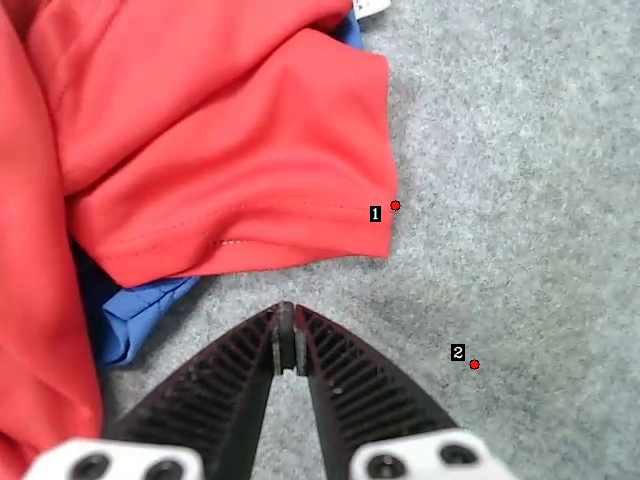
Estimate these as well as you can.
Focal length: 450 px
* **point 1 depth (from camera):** 178 mm
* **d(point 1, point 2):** 67 mm
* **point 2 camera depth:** 171 mm
